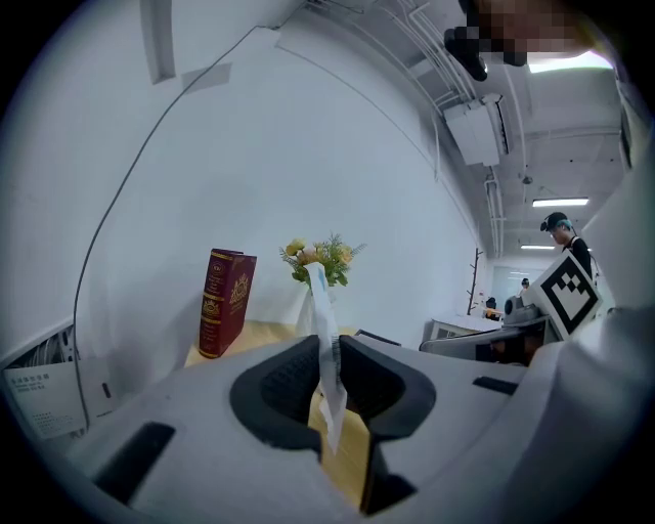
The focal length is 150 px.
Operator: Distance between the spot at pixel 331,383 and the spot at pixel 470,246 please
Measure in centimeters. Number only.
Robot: 311.0
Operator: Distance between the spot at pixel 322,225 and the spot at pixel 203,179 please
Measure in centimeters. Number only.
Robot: 45.1
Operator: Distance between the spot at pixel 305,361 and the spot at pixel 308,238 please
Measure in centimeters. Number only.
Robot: 51.7
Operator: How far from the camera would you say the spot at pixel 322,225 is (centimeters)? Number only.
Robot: 60.5
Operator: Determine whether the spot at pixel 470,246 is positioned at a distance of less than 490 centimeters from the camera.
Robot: yes
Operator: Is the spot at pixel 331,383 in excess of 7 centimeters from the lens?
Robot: yes
